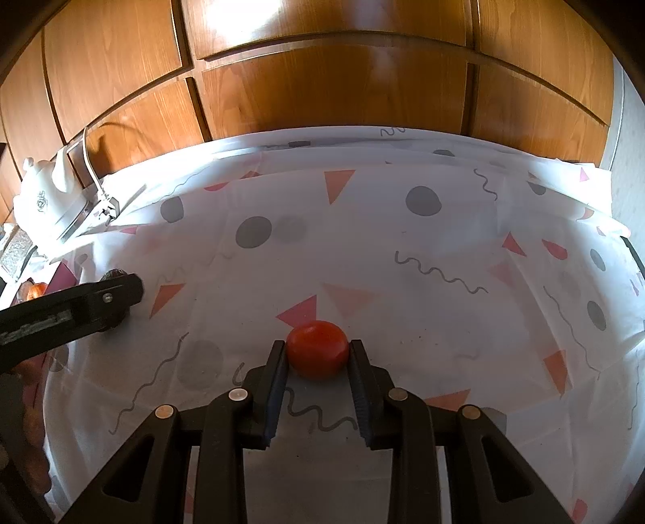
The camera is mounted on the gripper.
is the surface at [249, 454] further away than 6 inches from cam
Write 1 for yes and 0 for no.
0
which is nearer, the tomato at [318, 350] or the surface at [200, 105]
tomato at [318, 350]
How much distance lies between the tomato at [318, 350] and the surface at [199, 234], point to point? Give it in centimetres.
15
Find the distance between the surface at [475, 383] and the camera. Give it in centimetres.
10
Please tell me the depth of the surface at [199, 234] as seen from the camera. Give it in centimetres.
19
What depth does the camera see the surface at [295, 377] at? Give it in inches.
5
